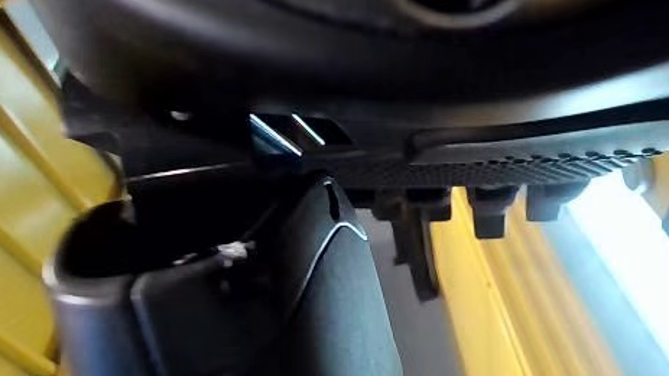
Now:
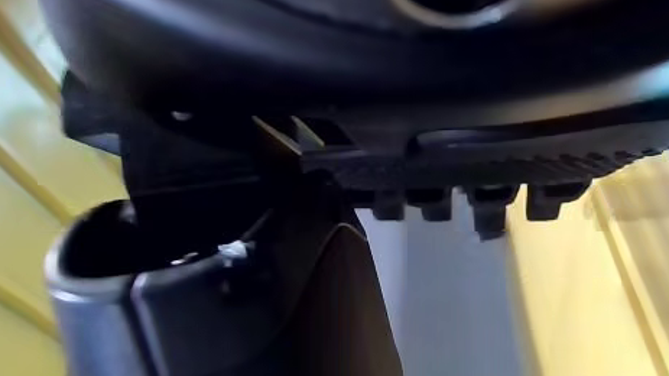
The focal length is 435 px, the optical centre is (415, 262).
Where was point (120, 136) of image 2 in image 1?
on the gripper
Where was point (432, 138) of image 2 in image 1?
on the gripper
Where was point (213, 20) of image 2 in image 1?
on the gripper
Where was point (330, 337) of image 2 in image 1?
on the gripper
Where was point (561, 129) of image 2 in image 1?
on the gripper
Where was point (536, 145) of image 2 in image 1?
on the gripper
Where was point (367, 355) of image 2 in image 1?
on the gripper
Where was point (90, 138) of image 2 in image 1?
on the gripper
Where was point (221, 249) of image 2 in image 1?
on the gripper
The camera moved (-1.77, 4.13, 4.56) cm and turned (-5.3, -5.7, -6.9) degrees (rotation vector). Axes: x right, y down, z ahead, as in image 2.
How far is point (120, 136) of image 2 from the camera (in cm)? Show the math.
In image 1: it moves with the camera, so can't triangulate
Depth ≈ 6.5 cm
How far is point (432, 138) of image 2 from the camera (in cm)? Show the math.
In image 1: it moves with the camera, so can't triangulate
Depth ≈ 6.3 cm
